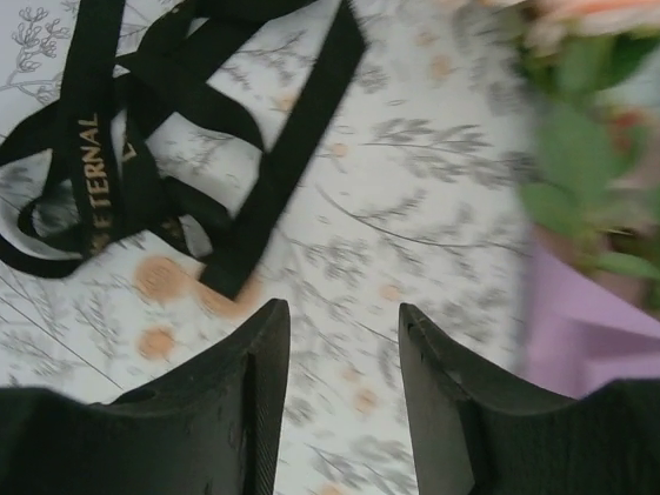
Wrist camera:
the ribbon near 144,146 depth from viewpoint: 10 in
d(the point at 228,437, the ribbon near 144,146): 9 in
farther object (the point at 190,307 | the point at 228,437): the point at 190,307
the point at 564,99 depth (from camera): 9 in
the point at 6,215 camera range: 11 in
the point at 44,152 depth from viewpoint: 11 in
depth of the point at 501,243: 11 in
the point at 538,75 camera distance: 10 in
